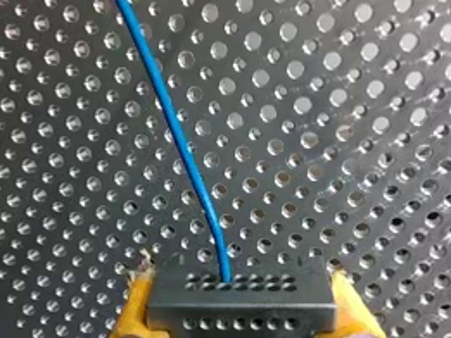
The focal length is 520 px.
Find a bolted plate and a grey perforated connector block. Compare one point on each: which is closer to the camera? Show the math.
Bolted plate: at (389, 118), depth ≈ 28.8 cm
Grey perforated connector block: at (266, 309), depth ≈ 11.1 cm
Comparison: 11.1 < 28.8
Closer to the camera: grey perforated connector block
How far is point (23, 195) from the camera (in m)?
0.348
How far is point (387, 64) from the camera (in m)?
0.282
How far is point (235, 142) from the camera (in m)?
0.309
